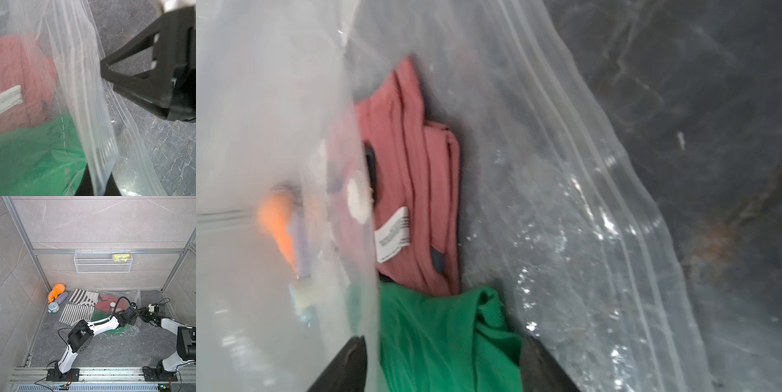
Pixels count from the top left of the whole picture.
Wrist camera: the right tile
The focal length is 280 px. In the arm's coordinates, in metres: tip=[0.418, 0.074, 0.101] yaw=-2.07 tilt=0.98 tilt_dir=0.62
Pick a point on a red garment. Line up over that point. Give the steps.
Red garment: pixel (416, 158)
Going straight down, the gripper lands at: (581, 287)
Gap right in the picture ≈ -0.143 m
Gap up in the picture ≈ 0.063 m
Picture right, in the arm's axes = (cos(yaw), sin(yaw)) = (cos(-2.07), sin(-2.07)) = (-0.479, -0.878)
Picture up, in the arm's axes = (-sin(yaw), cos(yaw)) = (0.878, -0.479)
Move = gap right × picture right + gap up × picture up = -0.143 × (-0.479, -0.878) + 0.063 × (0.878, -0.479) = (0.124, 0.095) m
New position = tip + move = (0.418, 0.074) + (0.124, 0.095) = (0.542, 0.169) m
Length of the move = √(0.124² + 0.095²) = 0.156 m
Lined up before moving (within 0.02 m)? 0.156 ≥ 0.02, so no
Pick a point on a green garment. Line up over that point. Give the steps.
Green garment: pixel (451, 319)
Going straight down, the gripper lands at: (581, 287)
Gap right in the picture ≈ -0.093 m
Gap up in the picture ≈ -0.053 m
Picture right, in the arm's axes = (cos(yaw), sin(yaw)) = (cos(-2.07), sin(-2.07)) = (-0.479, -0.878)
Picture up, in the arm's axes = (-sin(yaw), cos(yaw)) = (0.878, -0.479)
Move = gap right × picture right + gap up × picture up = -0.093 × (-0.479, -0.878) + (-0.053) × (0.878, -0.479) = (-0.002, 0.107) m
New position = tip + move = (0.418, 0.074) + (-0.002, 0.107) = (0.416, 0.181) m
Length of the move = √((-0.002)² + 0.107²) = 0.107 m
Lined up before moving (within 0.02 m)? 0.107 ≥ 0.02, so no
